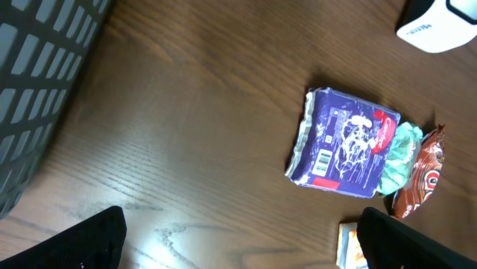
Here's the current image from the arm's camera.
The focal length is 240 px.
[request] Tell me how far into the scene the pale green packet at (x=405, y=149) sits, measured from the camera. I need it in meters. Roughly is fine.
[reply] 0.35 meters.
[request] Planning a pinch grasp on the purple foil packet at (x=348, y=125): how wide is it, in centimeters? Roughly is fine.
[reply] Something like 12 centimeters.
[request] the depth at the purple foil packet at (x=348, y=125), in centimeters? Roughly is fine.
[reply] I'd estimate 30 centimeters.
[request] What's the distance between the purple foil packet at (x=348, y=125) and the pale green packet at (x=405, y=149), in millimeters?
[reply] About 120 millimeters apart.
